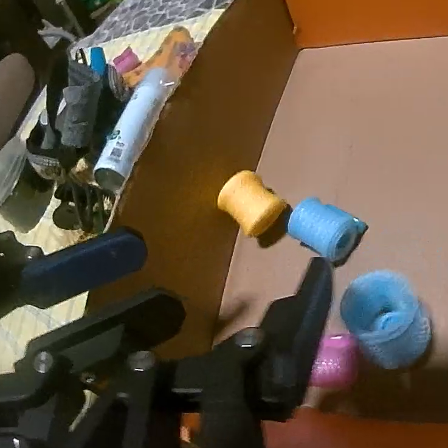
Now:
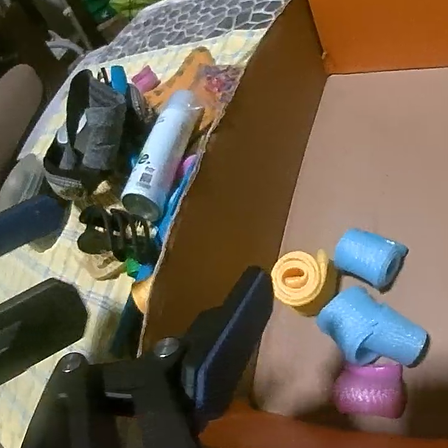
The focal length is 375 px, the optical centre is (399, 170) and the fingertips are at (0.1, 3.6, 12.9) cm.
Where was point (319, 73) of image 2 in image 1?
[290, 47]
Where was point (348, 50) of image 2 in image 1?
[319, 23]
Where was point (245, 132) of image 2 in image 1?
[205, 102]
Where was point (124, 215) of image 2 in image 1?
[95, 189]
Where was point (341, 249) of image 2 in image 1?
[295, 218]
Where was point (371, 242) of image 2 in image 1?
[326, 213]
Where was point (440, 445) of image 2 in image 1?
[388, 429]
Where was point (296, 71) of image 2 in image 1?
[264, 45]
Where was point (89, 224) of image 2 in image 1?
[63, 199]
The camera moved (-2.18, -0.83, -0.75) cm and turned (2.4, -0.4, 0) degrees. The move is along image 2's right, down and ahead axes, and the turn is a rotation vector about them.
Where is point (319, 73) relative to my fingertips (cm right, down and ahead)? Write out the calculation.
In image 1: (290, 47)
Lens distortion: too large to triangulate
Estimated depth ≈ 30.4 cm
Right of the camera ≈ -6.7 cm
Down from the camera ≈ -8.2 cm
Offset = (right, down, depth) - fingertips = (-6.7, -8.2, 30.4) - (0.1, 3.6, 12.9) = (-6.8, -11.8, 17.5) cm
Would closing now pinch that exact spot? no
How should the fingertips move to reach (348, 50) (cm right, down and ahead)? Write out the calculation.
In image 1: (319, 23)
Lens distortion: too large to triangulate
Estimated depth ≈ 30.4 cm
Right of the camera ≈ -4.3 cm
Down from the camera ≈ -10.2 cm
Offset = (right, down, depth) - fingertips = (-4.3, -10.2, 30.4) - (0.1, 3.6, 12.9) = (-4.4, -13.8, 17.5) cm
Would closing now pinch that exact spot? no
